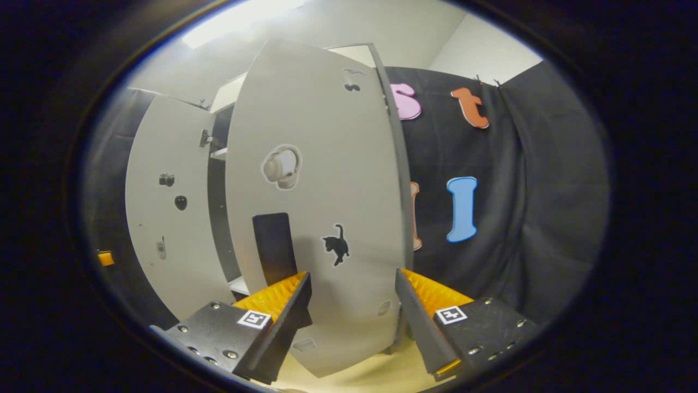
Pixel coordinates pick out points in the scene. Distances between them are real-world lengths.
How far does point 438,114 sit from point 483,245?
71.2 centimetres

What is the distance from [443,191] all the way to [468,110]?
0.497 meters

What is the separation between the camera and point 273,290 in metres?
0.103

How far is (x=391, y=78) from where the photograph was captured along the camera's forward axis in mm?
630

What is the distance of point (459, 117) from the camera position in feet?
1.965

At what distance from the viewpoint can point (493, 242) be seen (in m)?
0.606

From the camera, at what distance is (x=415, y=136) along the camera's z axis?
62.6cm

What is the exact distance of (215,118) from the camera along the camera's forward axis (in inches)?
13.88

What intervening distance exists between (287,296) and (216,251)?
0.414m

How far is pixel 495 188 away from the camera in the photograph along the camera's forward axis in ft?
1.952

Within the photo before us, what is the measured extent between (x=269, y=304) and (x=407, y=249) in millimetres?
274

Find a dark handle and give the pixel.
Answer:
(275,245)

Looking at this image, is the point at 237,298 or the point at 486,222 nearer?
the point at 237,298

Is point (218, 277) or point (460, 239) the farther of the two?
point (460, 239)

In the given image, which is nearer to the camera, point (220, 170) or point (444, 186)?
point (220, 170)

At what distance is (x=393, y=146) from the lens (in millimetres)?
293

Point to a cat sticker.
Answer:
(336,244)

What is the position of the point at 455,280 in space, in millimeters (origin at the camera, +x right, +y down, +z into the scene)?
(513, 437, 652)

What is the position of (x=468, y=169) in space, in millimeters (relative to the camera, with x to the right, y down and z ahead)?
(505, -151, 612)
